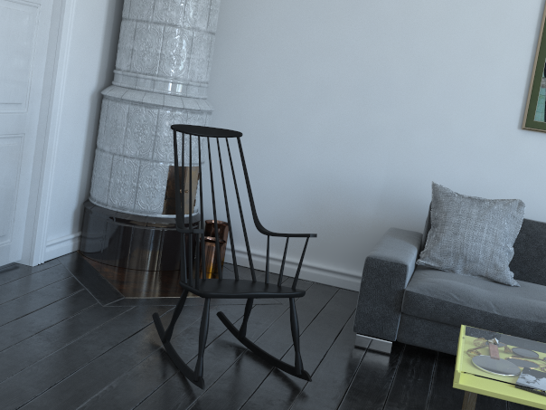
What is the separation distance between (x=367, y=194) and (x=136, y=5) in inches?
74.1

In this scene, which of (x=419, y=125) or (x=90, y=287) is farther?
(x=419, y=125)

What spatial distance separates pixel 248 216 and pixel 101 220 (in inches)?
39.7

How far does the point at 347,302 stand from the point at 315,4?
75.7 inches

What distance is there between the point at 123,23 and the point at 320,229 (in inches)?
72.1

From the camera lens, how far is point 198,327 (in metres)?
4.06

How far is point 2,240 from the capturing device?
4.44 m

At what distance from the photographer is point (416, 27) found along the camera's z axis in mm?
4968

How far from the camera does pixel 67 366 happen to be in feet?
10.9

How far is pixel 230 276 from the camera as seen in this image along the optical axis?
5121 millimetres

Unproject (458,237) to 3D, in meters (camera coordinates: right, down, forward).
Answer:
(1.01, 0.18, 4.36)

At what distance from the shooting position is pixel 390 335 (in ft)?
13.3

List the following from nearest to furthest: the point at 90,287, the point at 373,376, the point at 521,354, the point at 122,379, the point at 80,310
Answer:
1. the point at 122,379
2. the point at 373,376
3. the point at 80,310
4. the point at 90,287
5. the point at 521,354

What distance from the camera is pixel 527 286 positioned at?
4.37m

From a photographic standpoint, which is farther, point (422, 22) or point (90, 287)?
point (422, 22)

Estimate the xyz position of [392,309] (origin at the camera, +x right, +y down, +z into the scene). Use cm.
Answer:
(60, 53, 404)

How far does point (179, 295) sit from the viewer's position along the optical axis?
4535mm

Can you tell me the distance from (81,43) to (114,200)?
967mm

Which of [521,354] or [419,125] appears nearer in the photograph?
[419,125]

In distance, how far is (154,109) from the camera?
4.79 m

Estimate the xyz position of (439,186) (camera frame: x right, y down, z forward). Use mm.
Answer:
(957, -105, 4568)

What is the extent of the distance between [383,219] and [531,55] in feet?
4.49

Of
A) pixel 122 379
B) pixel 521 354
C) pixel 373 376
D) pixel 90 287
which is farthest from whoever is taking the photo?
pixel 521 354
